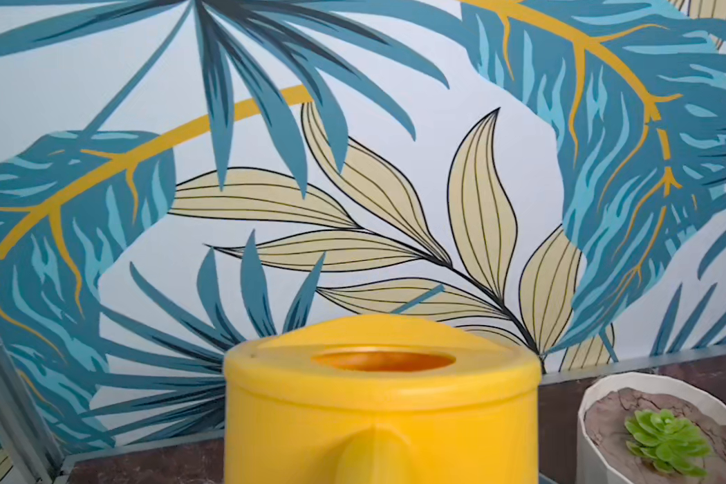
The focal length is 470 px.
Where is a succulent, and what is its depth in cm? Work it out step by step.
Location: (669, 440)
Edges: (663, 472), (671, 412)
Size in the image = √((671 − 663)² + (472 − 412)²) = 61 px
Actual size ≈ 4.4 cm
Distance from the camera = focal length × actual size ÷ size in the image = 470 × 4.4 ÷ 61 = 33.9 cm
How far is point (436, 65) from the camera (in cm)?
41.8
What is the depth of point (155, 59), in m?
0.40
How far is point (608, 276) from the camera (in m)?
0.53
